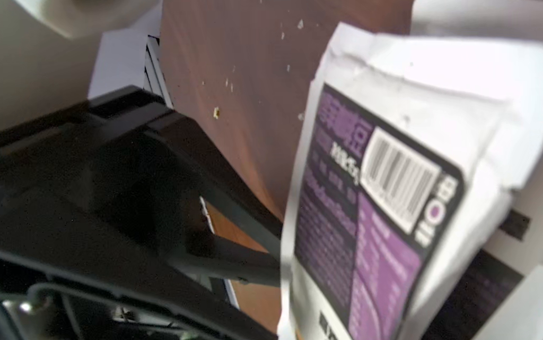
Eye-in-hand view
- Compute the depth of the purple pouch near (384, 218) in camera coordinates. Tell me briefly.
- Looks like 8.3 cm.
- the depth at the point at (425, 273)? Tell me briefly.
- Around 6.9 cm.
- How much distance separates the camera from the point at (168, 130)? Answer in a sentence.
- The camera is 16.1 cm from the point at (168, 130).
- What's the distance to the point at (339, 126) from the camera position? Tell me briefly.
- About 10.6 cm.
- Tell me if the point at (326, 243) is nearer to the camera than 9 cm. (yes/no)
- No
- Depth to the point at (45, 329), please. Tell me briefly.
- Maybe 12.5 cm.
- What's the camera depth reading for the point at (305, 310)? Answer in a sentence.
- That's 12.2 cm.
